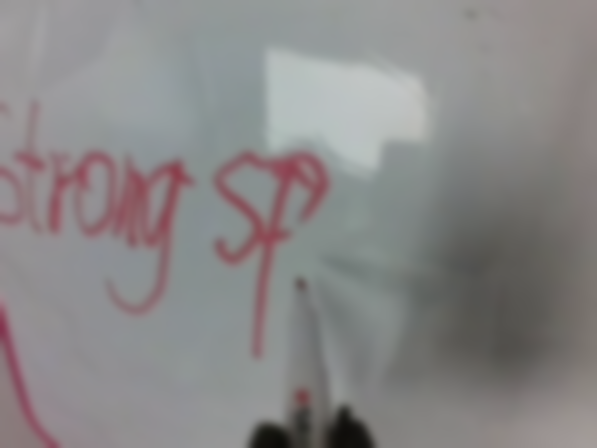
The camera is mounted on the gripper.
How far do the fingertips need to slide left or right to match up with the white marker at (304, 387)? That's 0.3 cm to the left.
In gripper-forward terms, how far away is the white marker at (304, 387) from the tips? The white marker at (304, 387) is 0.6 cm ahead.
